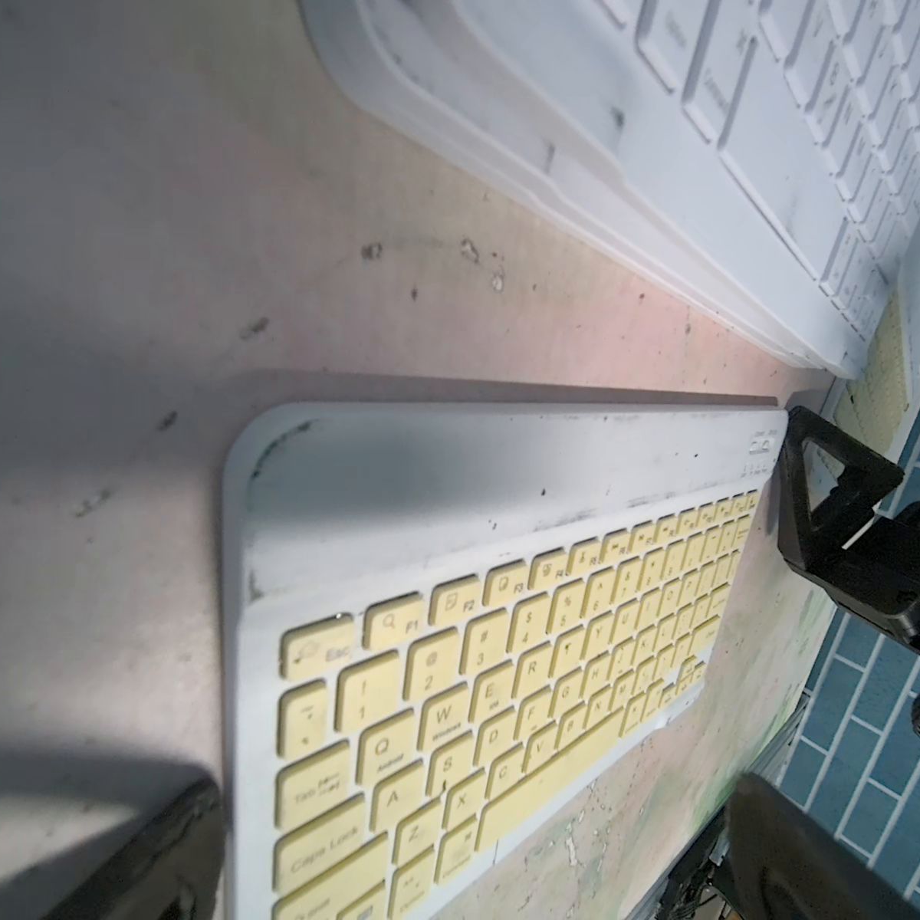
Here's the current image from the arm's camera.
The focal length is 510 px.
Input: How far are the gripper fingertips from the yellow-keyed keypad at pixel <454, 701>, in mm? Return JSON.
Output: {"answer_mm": 30}
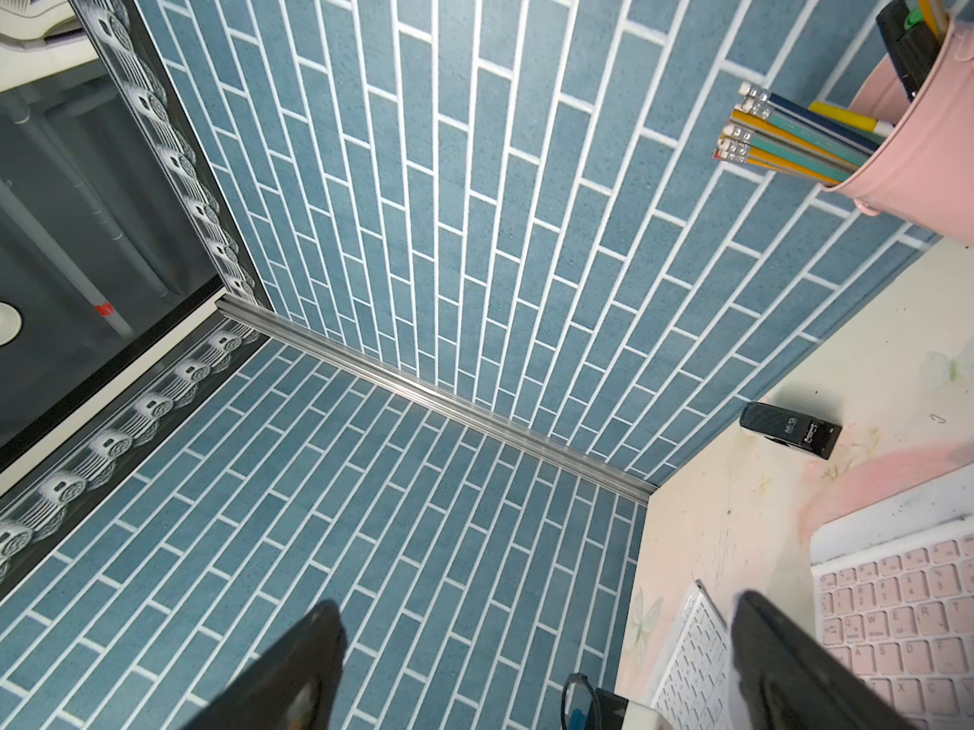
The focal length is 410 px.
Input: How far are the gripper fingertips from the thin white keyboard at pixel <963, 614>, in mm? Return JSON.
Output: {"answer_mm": 252}
